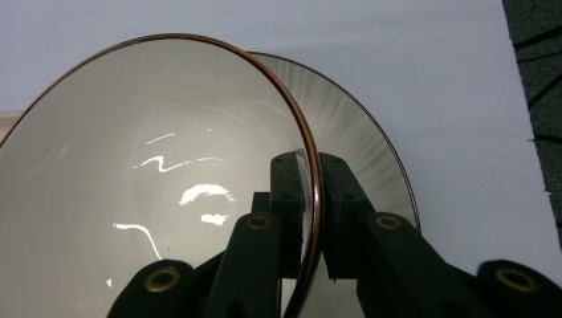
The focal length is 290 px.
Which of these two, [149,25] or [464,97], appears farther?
[149,25]

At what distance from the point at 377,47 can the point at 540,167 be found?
96 millimetres

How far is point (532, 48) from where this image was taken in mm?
849

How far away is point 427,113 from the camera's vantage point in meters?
0.143

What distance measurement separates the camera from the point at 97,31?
0.213m

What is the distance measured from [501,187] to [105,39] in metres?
0.260

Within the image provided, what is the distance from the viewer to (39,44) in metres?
0.223

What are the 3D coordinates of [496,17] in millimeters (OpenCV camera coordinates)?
(114, -75, 151)

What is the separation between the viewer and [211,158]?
0.140 meters

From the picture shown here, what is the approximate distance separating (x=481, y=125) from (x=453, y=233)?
0.054 m

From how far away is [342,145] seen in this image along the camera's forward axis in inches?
5.15

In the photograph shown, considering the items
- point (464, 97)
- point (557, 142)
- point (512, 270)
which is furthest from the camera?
point (557, 142)

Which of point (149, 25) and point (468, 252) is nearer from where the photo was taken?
point (468, 252)

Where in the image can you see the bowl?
(153, 172)

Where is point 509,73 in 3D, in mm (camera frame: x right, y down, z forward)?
(113, -42, 140)

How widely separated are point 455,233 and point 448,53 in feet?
0.304

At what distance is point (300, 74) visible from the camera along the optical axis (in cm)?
13.4

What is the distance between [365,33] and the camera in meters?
0.164
